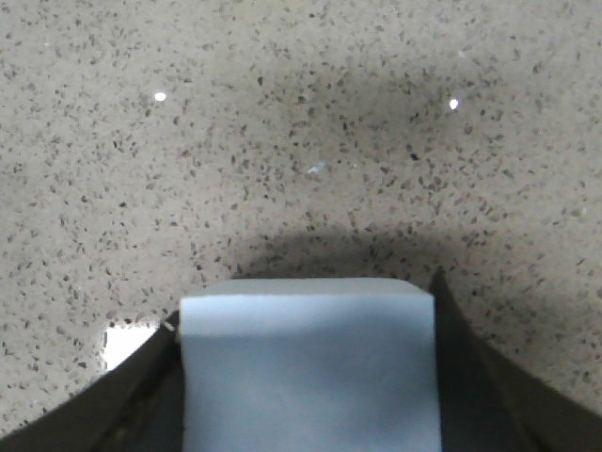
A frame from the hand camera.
Operator: So which is further, the spot at (427, 24) or the spot at (243, 306)?
Robot: The spot at (427, 24)
Operator: How far off is the spot at (243, 306) from the spot at (157, 301)?
Robot: Around 0.071 metres
Operator: Quick one: depth of the spot at (563, 389)?
Robot: Around 0.157 metres
Operator: How far into the scene is the spot at (509, 385), counting from the camera?
Robot: Around 0.077 metres
Operator: How far into the scene is the spot at (402, 212), counting from the camera?
Robot: Around 0.161 metres
